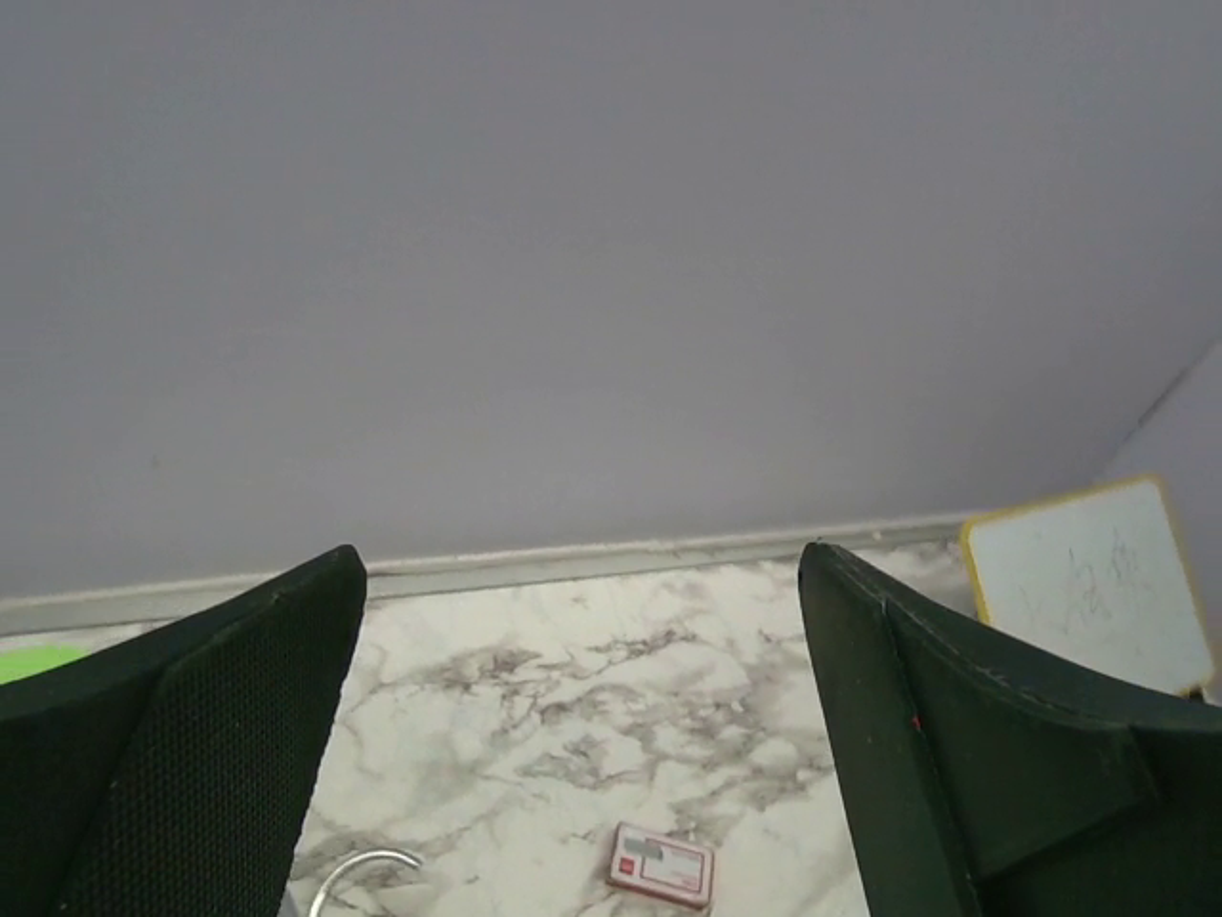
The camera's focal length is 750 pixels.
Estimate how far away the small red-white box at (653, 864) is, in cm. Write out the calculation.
Actual size ≈ 6.9 cm
Endpoints: (614, 853), (711, 881)
Apparent size = √((711 - 614)² + (881 - 853)²) = 101 px
Distance from the camera = focal length · actual size / apparent size = 750 · 6.9 / 101 = 51.2 cm
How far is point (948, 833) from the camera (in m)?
0.086
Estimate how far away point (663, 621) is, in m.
0.670
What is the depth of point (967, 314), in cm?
63.6
